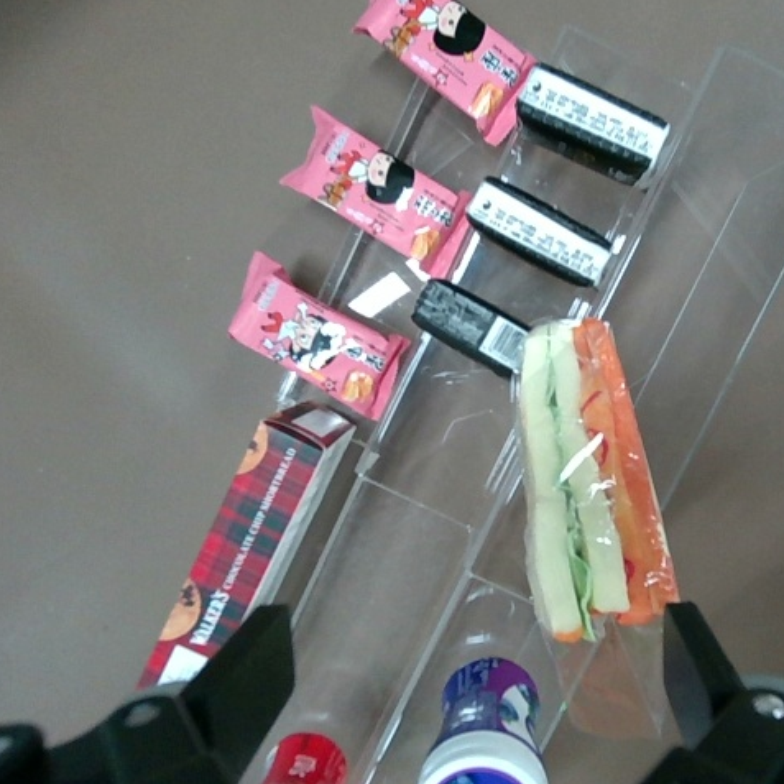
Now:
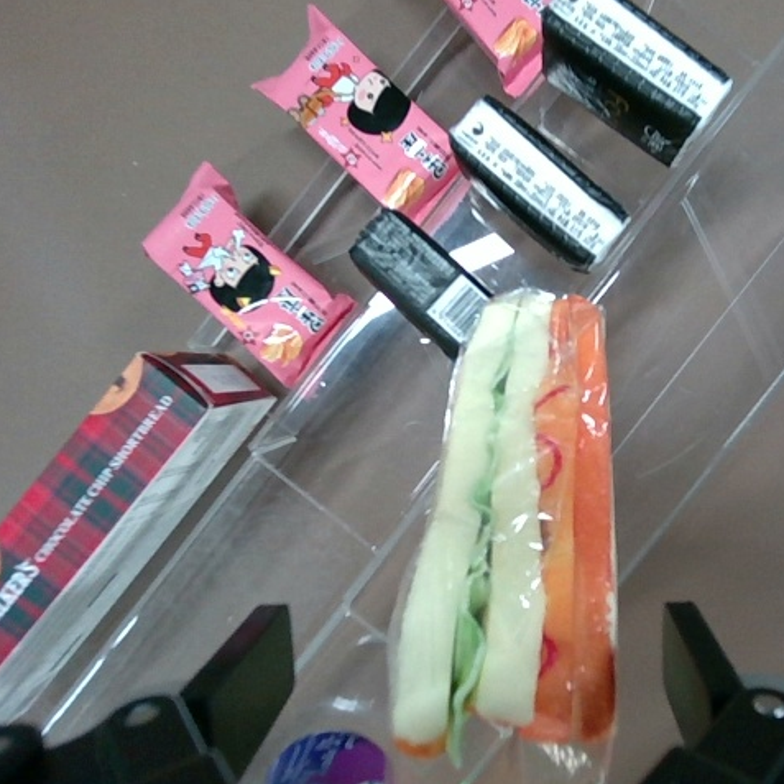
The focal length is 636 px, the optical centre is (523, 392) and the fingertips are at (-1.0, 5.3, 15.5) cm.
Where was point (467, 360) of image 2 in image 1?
[525, 386]
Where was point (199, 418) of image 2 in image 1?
[318, 459]
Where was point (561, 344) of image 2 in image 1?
[587, 360]
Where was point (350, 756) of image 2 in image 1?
[499, 671]
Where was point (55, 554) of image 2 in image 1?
[237, 581]
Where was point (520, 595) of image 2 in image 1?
[603, 538]
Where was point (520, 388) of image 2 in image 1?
[567, 399]
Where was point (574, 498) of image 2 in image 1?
[622, 468]
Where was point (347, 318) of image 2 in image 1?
[403, 354]
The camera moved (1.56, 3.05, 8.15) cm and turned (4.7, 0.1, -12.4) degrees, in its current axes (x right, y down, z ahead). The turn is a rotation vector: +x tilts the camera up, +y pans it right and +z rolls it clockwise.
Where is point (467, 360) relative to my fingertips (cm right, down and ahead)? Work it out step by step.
Match in image 1: (525, 386)
Lens distortion: small
With the camera's turn undone = (525, 386) rotated by (-4.7, -0.1, 12.4) degrees = (520, 438)
Shift in y = 438 - 360 = 78 px
Pixels from centre = 438 - 392 = 46 px
Depth = (focal length * move down - pixels from centre * move ahead) / shift = (636 * 3.05 - 46 * 8.15) / 78 = (1939.8 - 374.9) / 78 = 1564.9 / 78 = 20.1 cm
Right of the camera = (x - centre x) * depth / focal length = (467 - 523) * 20.1 / 636 = -1.8 cm
Down from the camera = (y - centre y) * depth / focal length = (360 - 392) * 20.1 / 636 = -1.0 cm
From the fingertips = (right, down, depth) - fingertips = (-1.8, -1.0, 20.1) - (-1.0, 5.3, 15.5) = (-0.8, -6.3, 4.6) cm
Between the fingers? no
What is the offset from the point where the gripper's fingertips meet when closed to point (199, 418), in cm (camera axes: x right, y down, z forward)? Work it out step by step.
Match in image 1: (318, 459)
Lens distortion: small
With the camera's turn undone = (318, 459) rotated by (-4.7, -0.1, 12.4) degrees = (300, 466)
Shift in x = 300 - 199 = 101 px
Pixels from centre = 300 - 523 = -223 px
Depth = (focal length * move right - pixels from centre * move ahead) / shift = (636 * 1.56 - (-223) * 8.15) / 101 = (992.16 - (-1817.45)) / 101 = 2809.61 / 101 = 27.8 cm
Right of the camera: about -14.3 cm
Down from the camera: about 1.2 cm
From the fingertips = (right, down, depth) - fingertips = (-14.3, 1.2, 27.8) - (-1.0, 5.3, 15.5) = (-13.3, -4.1, 12.3) cm
Between the fingers? no
